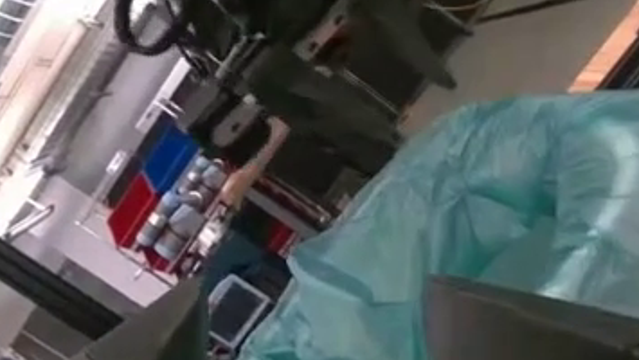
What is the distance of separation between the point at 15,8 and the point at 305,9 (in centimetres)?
432.4

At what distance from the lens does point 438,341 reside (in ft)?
0.34

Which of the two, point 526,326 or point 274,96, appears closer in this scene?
point 526,326

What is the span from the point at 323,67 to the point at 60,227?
5132 mm

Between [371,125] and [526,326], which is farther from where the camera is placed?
[371,125]

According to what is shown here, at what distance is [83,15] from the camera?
4.82 meters

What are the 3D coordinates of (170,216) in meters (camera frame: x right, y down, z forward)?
(-0.703, 0.173, 2.666)

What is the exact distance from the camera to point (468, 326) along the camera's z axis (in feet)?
0.30

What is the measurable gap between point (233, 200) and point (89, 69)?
9.823 feet

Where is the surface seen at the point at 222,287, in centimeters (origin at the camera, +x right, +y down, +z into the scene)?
(-44.3, 48.3, 258.6)

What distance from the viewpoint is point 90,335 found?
2.333 feet

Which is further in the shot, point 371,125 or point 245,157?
point 245,157

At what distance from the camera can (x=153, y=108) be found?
16.264 ft

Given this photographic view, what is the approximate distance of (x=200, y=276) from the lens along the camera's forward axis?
2.57 metres

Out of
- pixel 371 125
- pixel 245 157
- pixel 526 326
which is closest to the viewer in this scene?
pixel 526 326

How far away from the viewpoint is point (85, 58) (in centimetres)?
487.0

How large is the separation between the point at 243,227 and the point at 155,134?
253.5 cm

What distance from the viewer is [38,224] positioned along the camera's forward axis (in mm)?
4884

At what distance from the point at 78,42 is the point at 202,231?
10.011 feet

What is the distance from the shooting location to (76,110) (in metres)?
4.92

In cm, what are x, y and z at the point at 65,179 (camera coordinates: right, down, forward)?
(-224.0, -0.8, 492.9)

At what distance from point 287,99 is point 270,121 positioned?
0.109 ft

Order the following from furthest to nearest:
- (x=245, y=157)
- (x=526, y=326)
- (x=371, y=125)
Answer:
(x=245, y=157), (x=371, y=125), (x=526, y=326)
